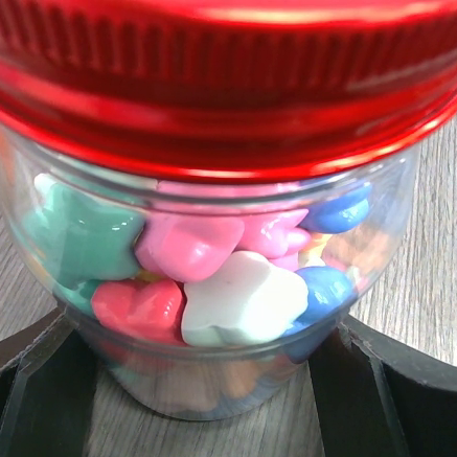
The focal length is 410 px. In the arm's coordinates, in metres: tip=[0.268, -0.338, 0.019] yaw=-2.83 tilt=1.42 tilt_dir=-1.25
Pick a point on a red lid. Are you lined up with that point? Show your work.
Red lid: at (177, 89)
Spot straight below the gripper: (205, 311)
Error right in the picture ≈ -0.003 m
Error up in the picture ≈ -0.021 m (measured parallel to the ground, though from here the point appears above the landing spot)
Picture right, in the arm's axes = (cos(yaw), sin(yaw)) = (cos(-2.83), sin(-2.83)) = (-0.952, -0.307)
Picture up, in the arm's axes = (-sin(yaw), cos(yaw)) = (0.307, -0.952)
Move = error right × picture right + error up × picture up = -0.003 × (-0.952, -0.307) + (-0.021) × (0.307, -0.952) = (-0.004, 0.021) m
Goal = tip + move = (0.268, -0.338) + (-0.004, 0.021) = (0.264, -0.317) m
Length of the move = √((-0.004)² + 0.021²) = 0.021 m
Lined up (within 0.02 m)? 0.021 ≥ 0.02, so no
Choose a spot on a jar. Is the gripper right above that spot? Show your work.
Jar: at (207, 169)
Spot straight below the gripper: (205, 311)
Error right in the picture ≈ 0.002 m
Error up in the picture ≈ -0.025 m (measured parallel to the ground, though from here the point appears above the landing spot)
Picture right, in the arm's axes = (cos(yaw), sin(yaw)) = (cos(-2.83), sin(-2.83)) = (-0.952, -0.307)
Picture up, in the arm's axes = (-sin(yaw), cos(yaw)) = (0.307, -0.952)
Move = error right × picture right + error up × picture up = 0.002 × (-0.952, -0.307) + (-0.025) × (0.307, -0.952) = (-0.010, 0.023) m
Goal = tip + move = (0.268, -0.338) + (-0.010, 0.023) = (0.258, -0.315) m
Length of the move = √((-0.010)² + 0.023²) = 0.025 m
Lined up (within 0.02 m)? 0.025 ≥ 0.02, so no
